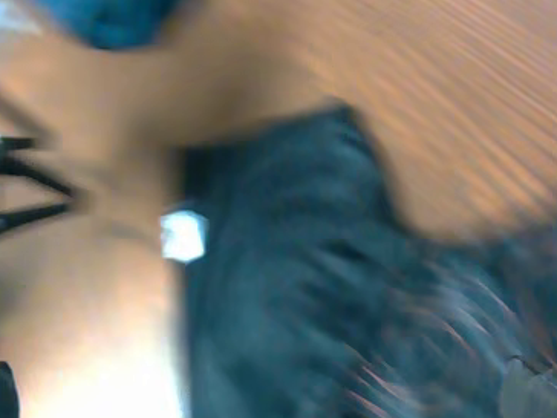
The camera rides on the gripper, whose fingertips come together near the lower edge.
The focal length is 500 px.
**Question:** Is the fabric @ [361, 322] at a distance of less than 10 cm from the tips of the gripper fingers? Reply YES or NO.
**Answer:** NO

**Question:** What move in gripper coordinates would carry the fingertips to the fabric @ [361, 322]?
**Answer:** 7.1 cm to the right / 13.1 cm down / 20.4 cm forward

